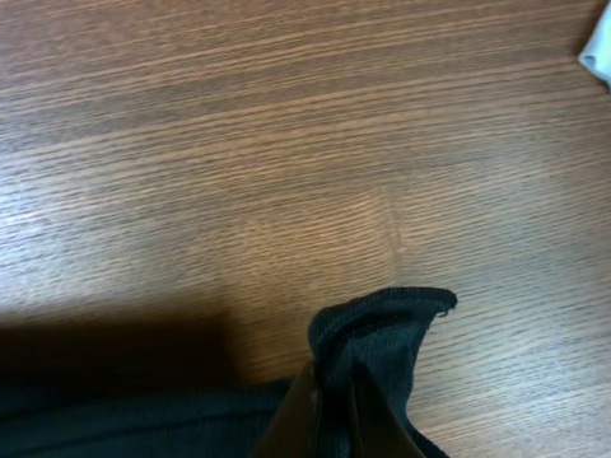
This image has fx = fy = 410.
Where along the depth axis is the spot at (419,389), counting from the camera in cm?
20

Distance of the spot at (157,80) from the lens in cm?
17

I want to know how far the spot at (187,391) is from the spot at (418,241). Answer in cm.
13

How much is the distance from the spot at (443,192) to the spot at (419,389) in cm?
10

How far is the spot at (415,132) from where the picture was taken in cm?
18

